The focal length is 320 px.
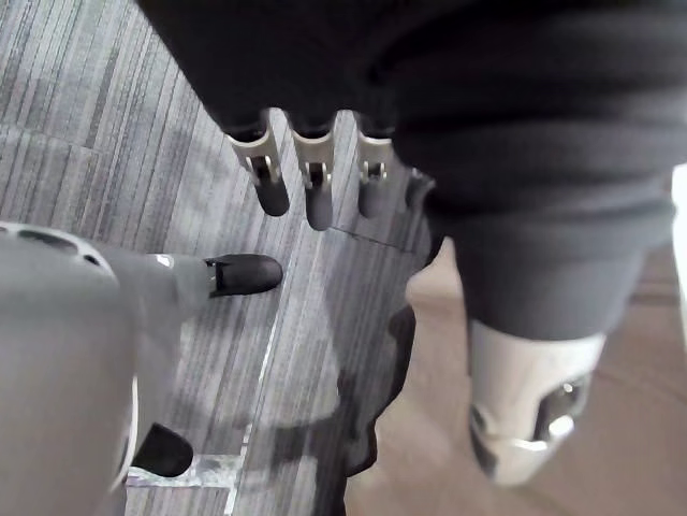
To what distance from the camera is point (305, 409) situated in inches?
26.36

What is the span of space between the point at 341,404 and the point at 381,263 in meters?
0.32

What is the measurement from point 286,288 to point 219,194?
0.688ft

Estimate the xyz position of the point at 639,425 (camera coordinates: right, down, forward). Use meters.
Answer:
(0.210, 0.114, 0.236)

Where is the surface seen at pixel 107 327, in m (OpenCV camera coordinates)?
(-0.144, 0.034, 0.191)

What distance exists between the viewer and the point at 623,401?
0.25m

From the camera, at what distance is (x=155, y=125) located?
0.53 m

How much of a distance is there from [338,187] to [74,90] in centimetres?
44.3

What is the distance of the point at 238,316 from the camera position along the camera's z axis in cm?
60.3

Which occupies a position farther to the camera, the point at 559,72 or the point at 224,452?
the point at 224,452

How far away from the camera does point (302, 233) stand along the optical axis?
2.087 ft

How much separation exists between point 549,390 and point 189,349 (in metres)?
0.61

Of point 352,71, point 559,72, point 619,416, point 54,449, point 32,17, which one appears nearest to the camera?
point 559,72

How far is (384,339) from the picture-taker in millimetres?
736

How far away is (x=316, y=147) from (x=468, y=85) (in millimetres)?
99

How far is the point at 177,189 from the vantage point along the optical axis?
550mm

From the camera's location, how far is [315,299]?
25.93 inches

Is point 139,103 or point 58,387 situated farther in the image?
point 139,103

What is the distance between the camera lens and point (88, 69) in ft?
1.62

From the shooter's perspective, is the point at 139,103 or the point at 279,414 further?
the point at 279,414

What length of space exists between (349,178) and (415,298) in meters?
0.30

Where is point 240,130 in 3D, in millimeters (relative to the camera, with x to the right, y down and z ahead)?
(-40, -50, 117)

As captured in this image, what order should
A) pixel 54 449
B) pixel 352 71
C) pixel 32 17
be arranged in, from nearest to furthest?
pixel 352 71 → pixel 54 449 → pixel 32 17
